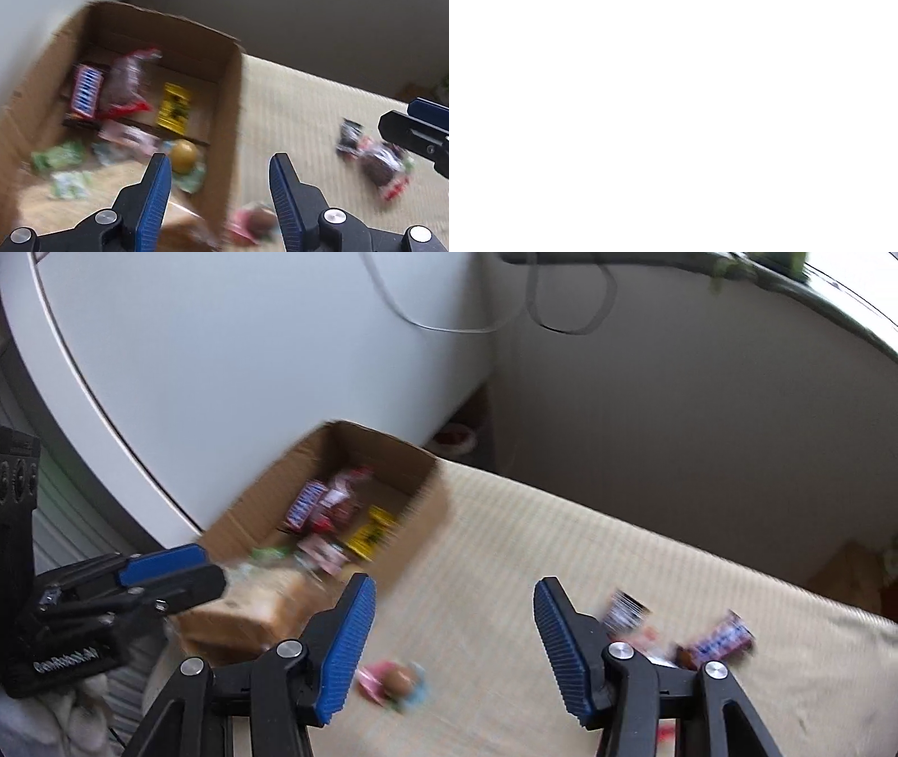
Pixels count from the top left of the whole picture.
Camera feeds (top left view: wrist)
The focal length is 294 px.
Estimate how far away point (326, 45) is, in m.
0.809
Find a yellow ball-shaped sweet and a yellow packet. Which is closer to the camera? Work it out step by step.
Yellow ball-shaped sweet: at (183, 155), depth: about 24.0 cm
Yellow packet: at (174, 106), depth: about 27.1 cm
Depths: 24.0 < 27.1
Answer: yellow ball-shaped sweet
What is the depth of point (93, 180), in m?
0.182
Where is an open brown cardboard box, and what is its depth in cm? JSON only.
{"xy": [230, 103], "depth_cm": 25.9}
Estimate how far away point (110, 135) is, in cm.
23.5
